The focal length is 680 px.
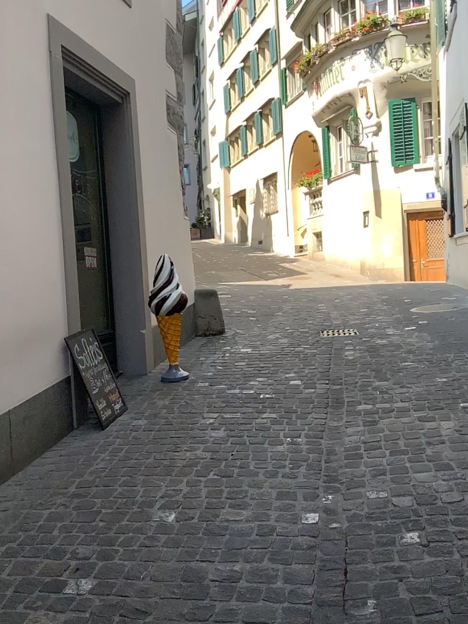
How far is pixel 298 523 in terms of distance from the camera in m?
2.74

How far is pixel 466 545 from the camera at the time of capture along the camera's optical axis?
2.43 metres

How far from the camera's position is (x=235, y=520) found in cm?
280

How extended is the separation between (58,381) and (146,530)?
148cm

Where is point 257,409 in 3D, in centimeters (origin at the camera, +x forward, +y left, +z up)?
(424, -15, -61)

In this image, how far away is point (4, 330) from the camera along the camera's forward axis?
3.50 metres

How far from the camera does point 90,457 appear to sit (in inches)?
143

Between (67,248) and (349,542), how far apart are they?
8.32 ft

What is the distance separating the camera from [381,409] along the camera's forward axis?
403cm

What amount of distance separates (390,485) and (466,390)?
1.46 metres

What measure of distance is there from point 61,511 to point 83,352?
139cm

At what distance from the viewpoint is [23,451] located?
3.60 metres

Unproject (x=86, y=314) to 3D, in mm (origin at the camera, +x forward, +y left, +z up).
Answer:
(4574, 990, -19)

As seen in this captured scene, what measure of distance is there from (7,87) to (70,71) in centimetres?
105

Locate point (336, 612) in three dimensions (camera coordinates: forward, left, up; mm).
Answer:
(2171, -327, -956)

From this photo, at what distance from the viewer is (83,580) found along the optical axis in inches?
96.6

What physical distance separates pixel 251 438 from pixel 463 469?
116cm

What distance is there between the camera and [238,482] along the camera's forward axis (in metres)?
3.16
